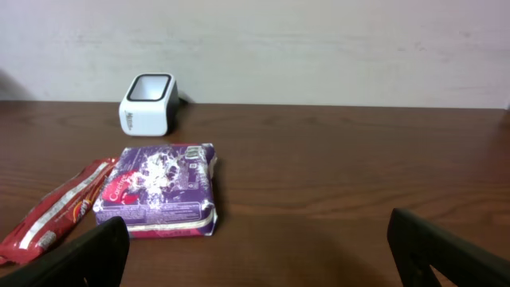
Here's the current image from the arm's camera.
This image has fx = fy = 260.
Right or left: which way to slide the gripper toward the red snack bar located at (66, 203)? Left.
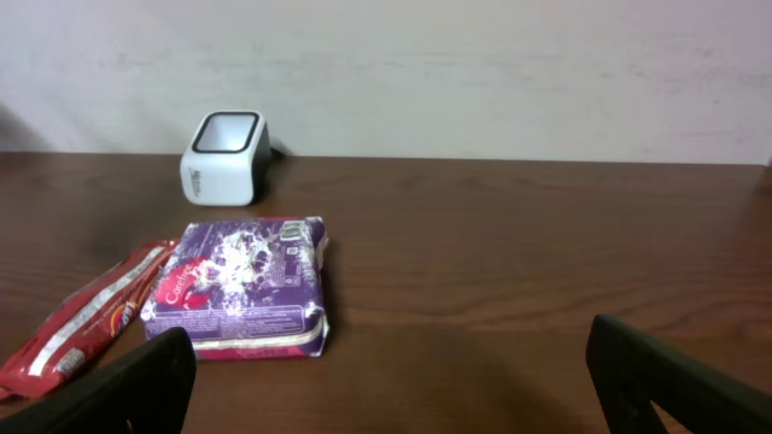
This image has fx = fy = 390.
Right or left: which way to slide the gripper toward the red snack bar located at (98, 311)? Left.
